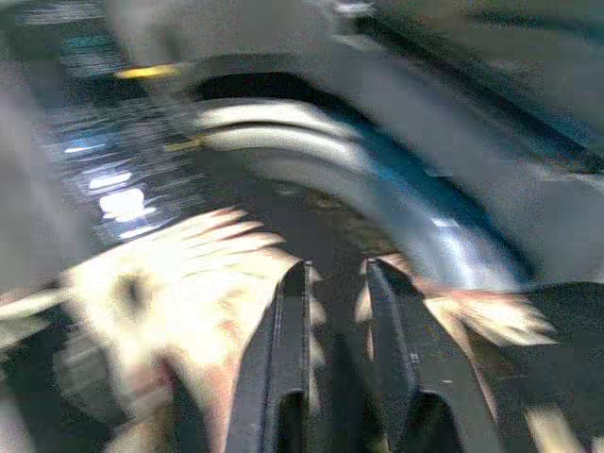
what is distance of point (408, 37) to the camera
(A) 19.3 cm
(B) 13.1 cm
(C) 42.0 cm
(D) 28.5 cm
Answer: C
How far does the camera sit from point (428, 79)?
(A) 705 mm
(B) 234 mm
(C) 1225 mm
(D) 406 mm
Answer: D
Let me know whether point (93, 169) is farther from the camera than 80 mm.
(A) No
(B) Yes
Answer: B
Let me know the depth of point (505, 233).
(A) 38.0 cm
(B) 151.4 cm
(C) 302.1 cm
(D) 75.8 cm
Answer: A
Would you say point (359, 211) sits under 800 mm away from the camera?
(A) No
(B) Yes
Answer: B
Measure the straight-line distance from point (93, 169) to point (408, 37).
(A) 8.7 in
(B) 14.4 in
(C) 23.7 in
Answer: B
